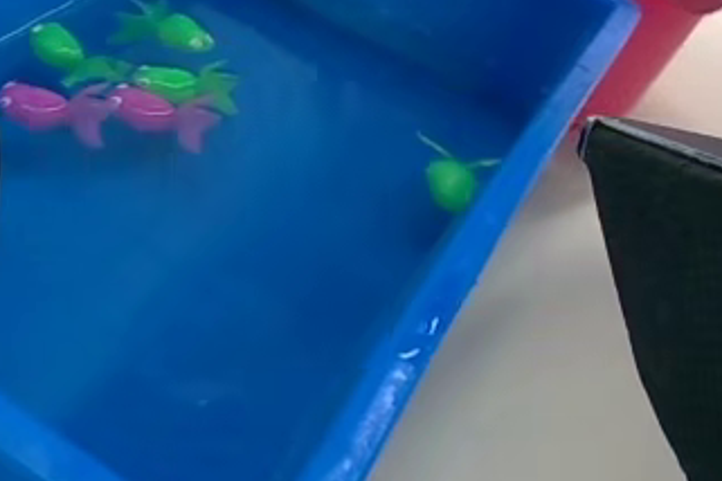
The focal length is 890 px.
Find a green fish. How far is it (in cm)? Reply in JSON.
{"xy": [163, 25], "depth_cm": 36.7}
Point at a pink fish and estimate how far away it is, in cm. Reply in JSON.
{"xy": [28, 104], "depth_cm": 29.8}
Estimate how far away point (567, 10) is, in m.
0.337
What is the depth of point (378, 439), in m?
0.169
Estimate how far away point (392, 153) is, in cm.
34.1
